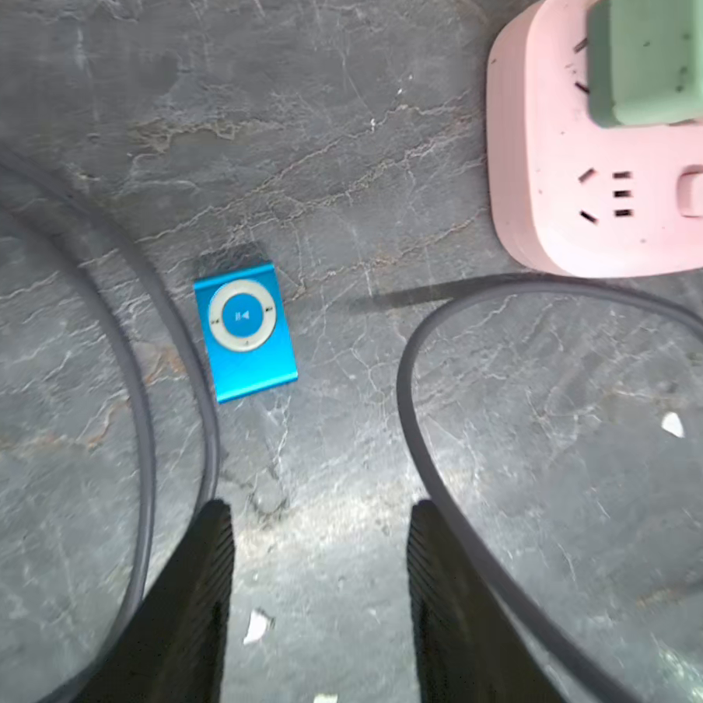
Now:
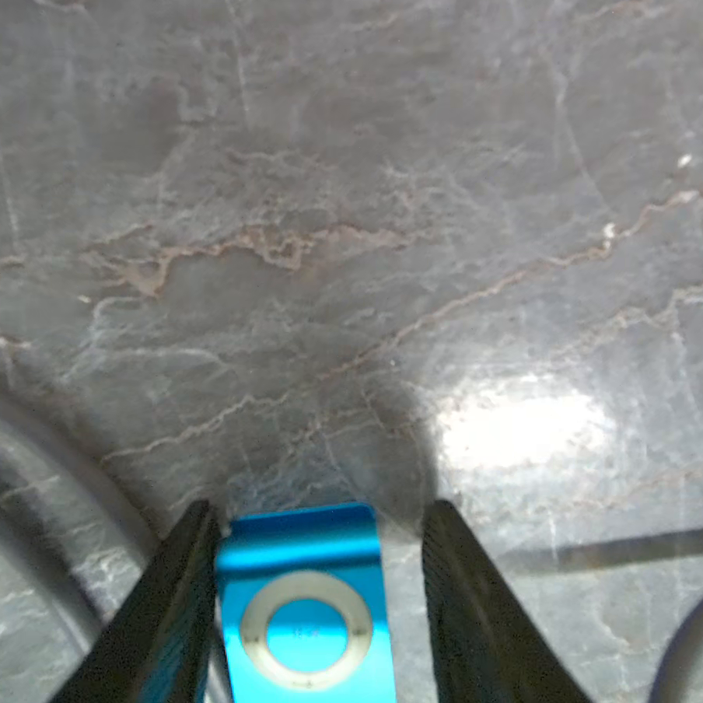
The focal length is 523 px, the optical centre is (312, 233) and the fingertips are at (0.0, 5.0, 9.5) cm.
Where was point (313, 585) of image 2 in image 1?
[244, 285]
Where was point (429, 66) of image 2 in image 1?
[287, 49]
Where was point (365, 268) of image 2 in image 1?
[264, 139]
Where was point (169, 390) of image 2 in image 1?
[170, 203]
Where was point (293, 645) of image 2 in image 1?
[236, 320]
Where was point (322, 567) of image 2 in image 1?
[249, 277]
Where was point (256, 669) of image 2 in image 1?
[217, 338]
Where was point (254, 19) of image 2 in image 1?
[211, 27]
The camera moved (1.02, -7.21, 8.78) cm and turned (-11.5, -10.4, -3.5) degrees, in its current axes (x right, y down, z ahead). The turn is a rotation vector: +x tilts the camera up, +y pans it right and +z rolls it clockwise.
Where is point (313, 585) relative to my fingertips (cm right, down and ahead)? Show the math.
In image 1: (244, 285)
Lens distortion: small
Corrected for the turn = (244, 285) rotated by (11.5, 10.4, 3.5) degrees = (340, 178)
Disparity in y = 178 - 585 = -407 px
Pixels from centre = 178 - 233 = -55 px
Depth = (focal length * move down - pixels from centre * move ahead) / disparity = (523 * (-7.21) - (-55) * 8.78) / (-407) = (-3770.83 - (-482.9)) / (-407) = -3287.93 / (-407) = 8.1 cm
Right of the camera: about 0.0 cm
Down from the camera: about 5.1 cm
Offset = (right, down, depth) - fingertips = (0.0, 5.1, 8.1) - (0.0, 5.0, 9.5) = (0.0, 0.1, -1.4) cm
Is that point where the fingertips would close? yes
